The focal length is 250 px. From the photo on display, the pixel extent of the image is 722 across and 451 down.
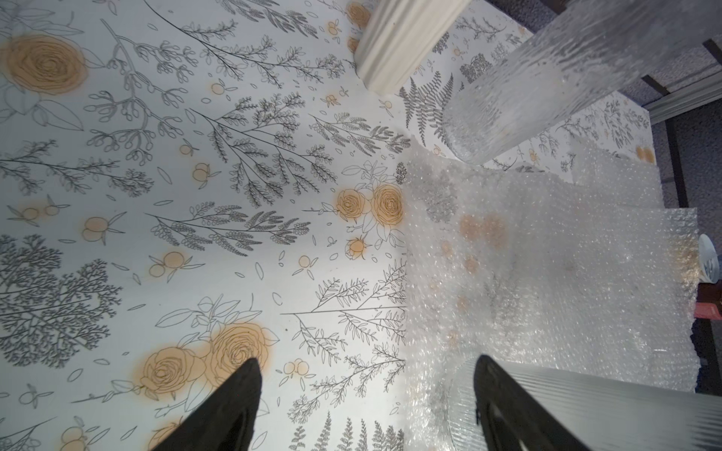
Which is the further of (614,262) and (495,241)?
(614,262)

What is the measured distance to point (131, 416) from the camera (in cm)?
15.5

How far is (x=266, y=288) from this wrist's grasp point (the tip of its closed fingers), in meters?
0.126

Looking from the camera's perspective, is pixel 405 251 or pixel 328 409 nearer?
pixel 328 409

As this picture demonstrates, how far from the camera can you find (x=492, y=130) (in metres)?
0.255

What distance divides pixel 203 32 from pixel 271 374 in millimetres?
259

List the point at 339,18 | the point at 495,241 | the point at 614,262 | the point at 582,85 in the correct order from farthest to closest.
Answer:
the point at 614,262, the point at 495,241, the point at 339,18, the point at 582,85

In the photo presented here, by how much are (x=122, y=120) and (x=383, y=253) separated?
0.719ft

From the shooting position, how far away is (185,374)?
16.8cm

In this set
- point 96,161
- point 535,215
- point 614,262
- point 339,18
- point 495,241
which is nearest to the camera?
point 96,161

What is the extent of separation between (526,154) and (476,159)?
0.116 m

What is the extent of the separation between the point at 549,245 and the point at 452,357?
0.676ft

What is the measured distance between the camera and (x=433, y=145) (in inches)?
11.38

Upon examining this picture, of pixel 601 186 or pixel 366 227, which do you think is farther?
pixel 601 186

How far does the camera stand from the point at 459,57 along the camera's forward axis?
332mm

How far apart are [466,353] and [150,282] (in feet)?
0.918

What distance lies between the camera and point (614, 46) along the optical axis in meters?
0.170

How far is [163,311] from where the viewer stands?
16.8 centimetres

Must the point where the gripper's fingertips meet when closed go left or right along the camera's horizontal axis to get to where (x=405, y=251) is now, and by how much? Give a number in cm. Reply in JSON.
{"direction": "right", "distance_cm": 4.0}

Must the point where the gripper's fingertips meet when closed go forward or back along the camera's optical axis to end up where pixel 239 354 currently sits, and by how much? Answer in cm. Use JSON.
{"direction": "forward", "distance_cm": 8.7}

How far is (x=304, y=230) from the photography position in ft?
0.706

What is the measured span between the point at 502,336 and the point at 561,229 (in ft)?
0.586

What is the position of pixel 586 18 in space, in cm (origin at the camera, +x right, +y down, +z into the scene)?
(15.4, -13.4, 17.6)

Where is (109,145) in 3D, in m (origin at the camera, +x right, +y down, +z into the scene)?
(-0.172, -0.050, 0.170)

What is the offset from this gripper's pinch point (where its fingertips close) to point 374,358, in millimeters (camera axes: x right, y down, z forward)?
(9, 60, 127)

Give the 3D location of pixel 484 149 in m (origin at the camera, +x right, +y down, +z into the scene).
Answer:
(0.133, -0.077, 0.280)

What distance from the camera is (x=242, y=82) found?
213 mm
